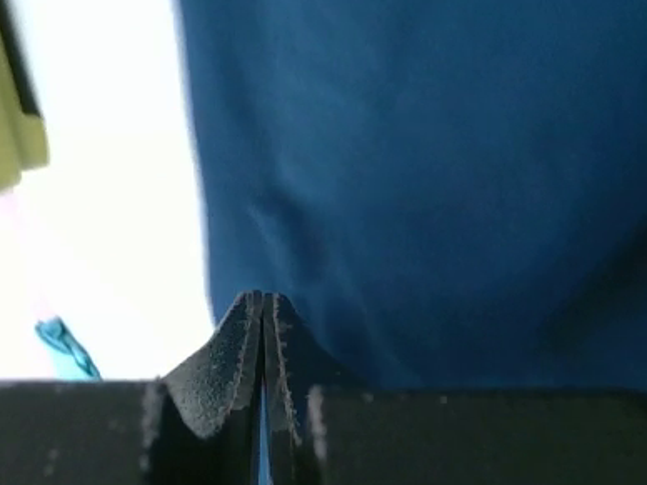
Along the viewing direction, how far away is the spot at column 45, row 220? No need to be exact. 27 inches
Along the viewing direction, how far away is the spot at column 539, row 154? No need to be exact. 5 inches
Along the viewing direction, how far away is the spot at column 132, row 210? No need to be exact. 17 inches
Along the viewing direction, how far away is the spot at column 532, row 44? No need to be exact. 5 inches
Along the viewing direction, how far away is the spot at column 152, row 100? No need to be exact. 13 inches
